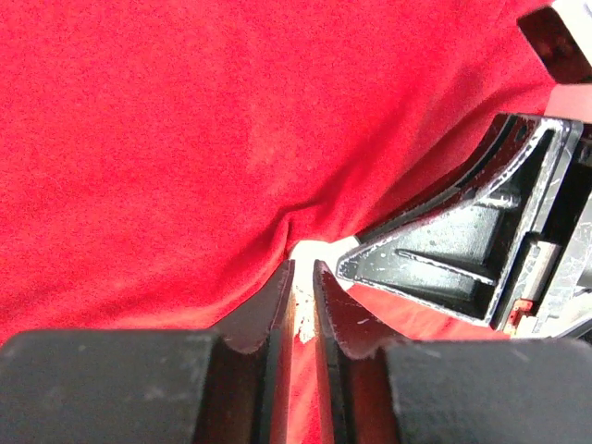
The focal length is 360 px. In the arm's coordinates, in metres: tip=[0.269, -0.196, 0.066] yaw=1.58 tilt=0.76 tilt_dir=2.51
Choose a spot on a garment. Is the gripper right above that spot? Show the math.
Garment: pixel (188, 138)
Going straight down, the gripper lands at: (258, 236)
Gap right in the image ≈ -0.032 m
Gap up in the image ≈ 0.051 m
Image right, in the arm's axes = (cos(yaw), sin(yaw)) = (cos(1.58), sin(1.58)) = (-0.009, 1.000)
Image up, in the arm's axes = (-sin(yaw), cos(yaw)) = (-1.000, -0.009)
Move = gap right × image right + gap up × image up = -0.032 × (-0.009, 1.000) + 0.051 × (-1.000, -0.009) = (-0.051, -0.032) m
New position = tip + move = (0.269, -0.196) + (-0.051, -0.032) = (0.218, -0.228) m
Distance to move = √((-0.051)² + (-0.032)²) = 0.060 m
Lined up (within 0.02 m)? 0.060 ≥ 0.02, so no
